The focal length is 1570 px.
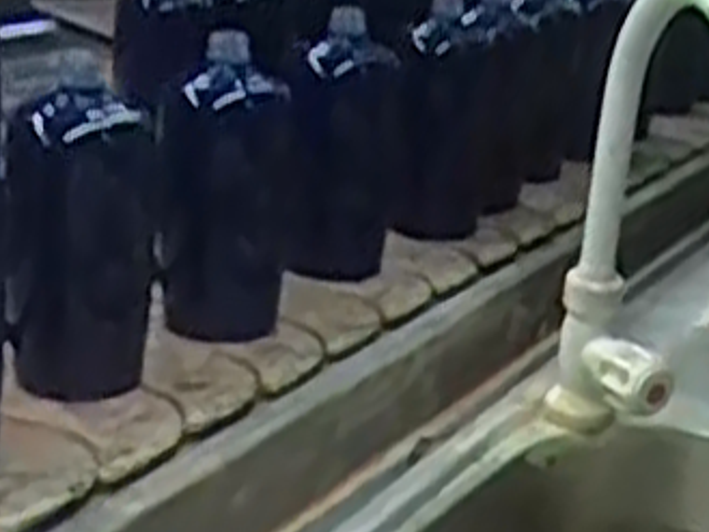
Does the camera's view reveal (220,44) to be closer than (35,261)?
No

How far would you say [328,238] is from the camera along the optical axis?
119.3cm

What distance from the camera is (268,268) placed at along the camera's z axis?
110.0 cm

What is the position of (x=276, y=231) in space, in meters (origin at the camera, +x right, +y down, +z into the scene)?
(-0.055, -0.024, 1.121)

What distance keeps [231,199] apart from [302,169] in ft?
0.332

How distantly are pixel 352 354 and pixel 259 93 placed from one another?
179 millimetres

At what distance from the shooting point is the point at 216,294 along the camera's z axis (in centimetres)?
104.9

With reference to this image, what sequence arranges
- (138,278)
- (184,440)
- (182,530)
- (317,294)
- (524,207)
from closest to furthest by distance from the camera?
(182,530)
(184,440)
(138,278)
(317,294)
(524,207)

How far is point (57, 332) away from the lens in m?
0.940

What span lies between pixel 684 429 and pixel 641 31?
268mm

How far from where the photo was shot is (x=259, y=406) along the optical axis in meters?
0.943

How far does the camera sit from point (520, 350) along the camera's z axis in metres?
1.153

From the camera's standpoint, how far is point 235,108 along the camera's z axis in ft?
3.370

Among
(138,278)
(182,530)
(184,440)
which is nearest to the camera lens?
(182,530)

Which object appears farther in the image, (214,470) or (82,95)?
(82,95)

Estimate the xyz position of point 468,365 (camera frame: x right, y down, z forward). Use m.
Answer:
(0.080, 0.069, 1.094)

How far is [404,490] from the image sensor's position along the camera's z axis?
2.886ft

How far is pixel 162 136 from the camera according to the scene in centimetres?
100.5

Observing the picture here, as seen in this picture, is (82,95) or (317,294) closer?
(82,95)

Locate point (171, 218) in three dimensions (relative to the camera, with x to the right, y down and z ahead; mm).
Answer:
(-117, -30, 1023)

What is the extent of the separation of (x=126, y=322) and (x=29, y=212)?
9.2 centimetres

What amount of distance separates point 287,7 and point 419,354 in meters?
0.576

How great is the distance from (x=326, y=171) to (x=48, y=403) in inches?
12.70
